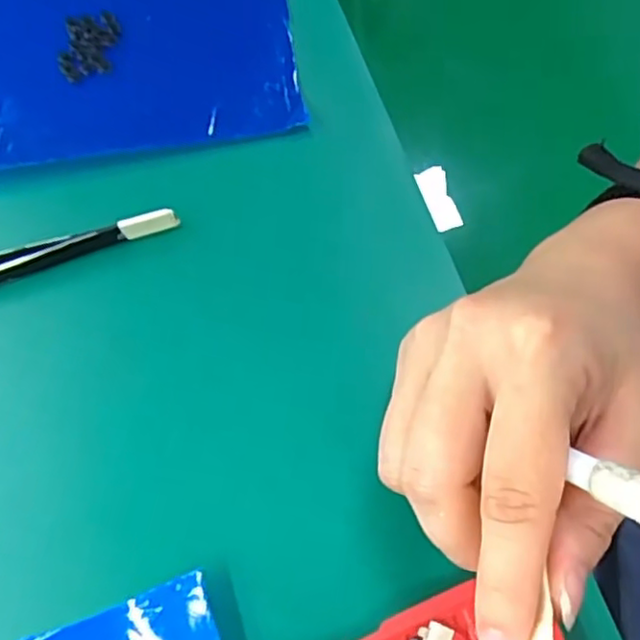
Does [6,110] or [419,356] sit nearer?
[419,356]

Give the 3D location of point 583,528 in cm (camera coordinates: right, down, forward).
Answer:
(6.8, 5.3, 15.8)

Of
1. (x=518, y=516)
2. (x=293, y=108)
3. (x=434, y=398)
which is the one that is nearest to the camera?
(x=518, y=516)

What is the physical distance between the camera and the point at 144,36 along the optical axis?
330 mm

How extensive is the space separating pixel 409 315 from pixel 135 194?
5.05 inches

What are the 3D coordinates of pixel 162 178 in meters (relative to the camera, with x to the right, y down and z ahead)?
(-0.065, -0.061, 0.287)

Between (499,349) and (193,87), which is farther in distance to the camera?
(193,87)

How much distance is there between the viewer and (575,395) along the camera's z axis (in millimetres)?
156

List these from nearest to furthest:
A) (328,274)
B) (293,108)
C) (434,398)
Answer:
(434,398)
(328,274)
(293,108)

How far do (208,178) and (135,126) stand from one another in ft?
0.151

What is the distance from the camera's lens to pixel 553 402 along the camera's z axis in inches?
6.02

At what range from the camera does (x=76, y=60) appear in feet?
1.074

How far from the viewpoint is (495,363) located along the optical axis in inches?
6.40

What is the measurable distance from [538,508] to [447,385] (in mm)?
39

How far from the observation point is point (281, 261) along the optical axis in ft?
0.892

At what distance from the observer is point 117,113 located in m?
0.311

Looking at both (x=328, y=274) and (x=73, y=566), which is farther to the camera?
(x=328, y=274)

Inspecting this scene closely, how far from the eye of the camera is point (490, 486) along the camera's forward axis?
0.509 feet

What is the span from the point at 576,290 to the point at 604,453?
46 millimetres

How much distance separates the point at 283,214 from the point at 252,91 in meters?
0.068

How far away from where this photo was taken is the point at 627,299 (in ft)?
0.602

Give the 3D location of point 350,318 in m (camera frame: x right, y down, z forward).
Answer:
(0.014, -0.001, 0.257)

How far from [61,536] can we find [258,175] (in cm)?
15.6
